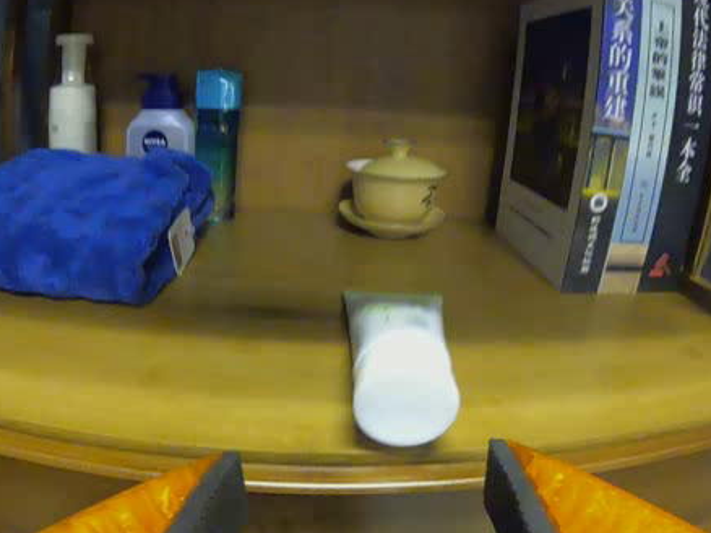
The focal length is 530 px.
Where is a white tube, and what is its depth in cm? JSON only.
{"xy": [406, 394], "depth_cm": 18.3}
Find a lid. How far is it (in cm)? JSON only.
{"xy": [398, 166], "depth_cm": 44.4}
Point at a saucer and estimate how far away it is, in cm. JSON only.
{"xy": [377, 228], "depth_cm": 45.5}
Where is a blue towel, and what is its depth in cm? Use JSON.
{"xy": [46, 228], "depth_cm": 27.4}
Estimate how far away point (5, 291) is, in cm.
28.6
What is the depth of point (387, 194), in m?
0.443
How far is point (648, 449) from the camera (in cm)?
19.5
